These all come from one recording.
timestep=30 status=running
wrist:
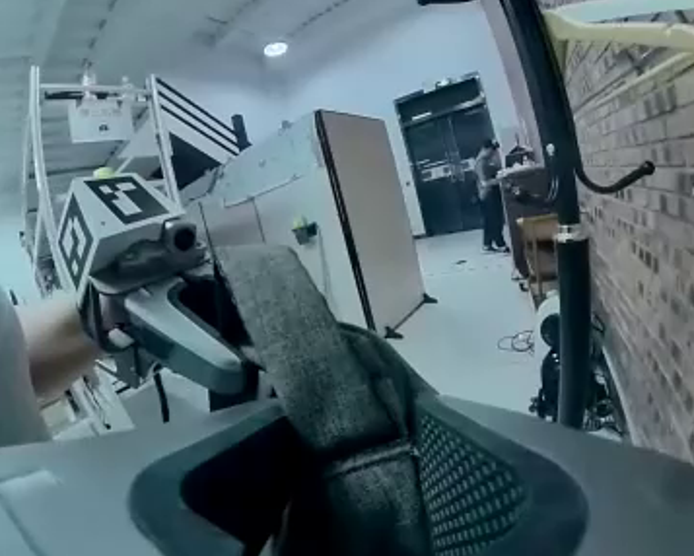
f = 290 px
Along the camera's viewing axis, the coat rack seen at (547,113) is 0.31 m out.
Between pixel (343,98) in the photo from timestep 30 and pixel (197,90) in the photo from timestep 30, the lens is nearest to pixel (197,90) in the photo from timestep 30.
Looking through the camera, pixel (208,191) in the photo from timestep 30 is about 2.87 m away.
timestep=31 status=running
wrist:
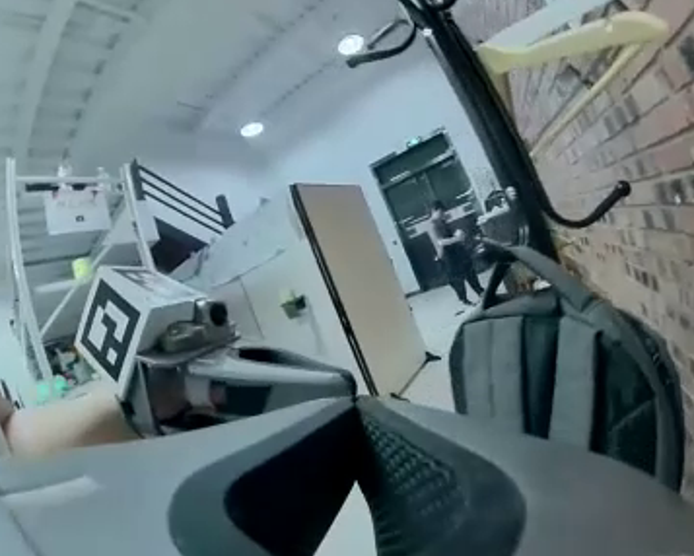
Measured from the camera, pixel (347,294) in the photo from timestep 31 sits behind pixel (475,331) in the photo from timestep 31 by 1.83 m.
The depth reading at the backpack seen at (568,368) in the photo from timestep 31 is 0.23 m.
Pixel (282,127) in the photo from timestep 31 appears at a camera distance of 6.11 m.
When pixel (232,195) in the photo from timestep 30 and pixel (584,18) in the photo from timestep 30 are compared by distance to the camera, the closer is pixel (584,18) in the photo from timestep 30.
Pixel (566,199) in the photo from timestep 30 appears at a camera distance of 0.33 m.
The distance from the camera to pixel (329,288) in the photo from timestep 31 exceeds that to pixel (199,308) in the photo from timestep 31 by 1.85 m.
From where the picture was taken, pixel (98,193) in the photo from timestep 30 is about 0.17 m away.
